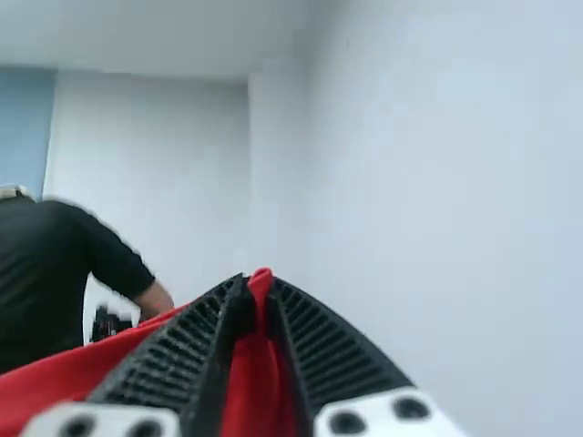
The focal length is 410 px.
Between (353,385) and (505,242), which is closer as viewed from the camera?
(353,385)

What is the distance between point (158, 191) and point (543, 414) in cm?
159.9

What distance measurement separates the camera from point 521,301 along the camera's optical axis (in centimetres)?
60.4

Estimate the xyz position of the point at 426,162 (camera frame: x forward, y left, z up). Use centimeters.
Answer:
(83.2, -28.1, 10.3)

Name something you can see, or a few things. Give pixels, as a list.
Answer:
- red shirt (55,387)

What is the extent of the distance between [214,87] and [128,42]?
407 mm

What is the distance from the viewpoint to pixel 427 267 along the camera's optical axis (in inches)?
32.45

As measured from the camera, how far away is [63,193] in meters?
1.77

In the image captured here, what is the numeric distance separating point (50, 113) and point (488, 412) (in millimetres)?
1927

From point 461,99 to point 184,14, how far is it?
3.789 feet

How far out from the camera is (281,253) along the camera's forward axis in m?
1.57

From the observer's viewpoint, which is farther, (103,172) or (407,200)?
(103,172)

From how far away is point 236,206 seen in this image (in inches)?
72.69

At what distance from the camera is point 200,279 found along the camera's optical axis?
177.5 centimetres

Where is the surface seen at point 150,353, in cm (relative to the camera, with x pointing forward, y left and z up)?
(9.6, 3.2, -3.2)

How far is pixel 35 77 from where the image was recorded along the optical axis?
182.4cm

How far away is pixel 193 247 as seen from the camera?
1797 mm

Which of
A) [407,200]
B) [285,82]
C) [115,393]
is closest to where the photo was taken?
[115,393]
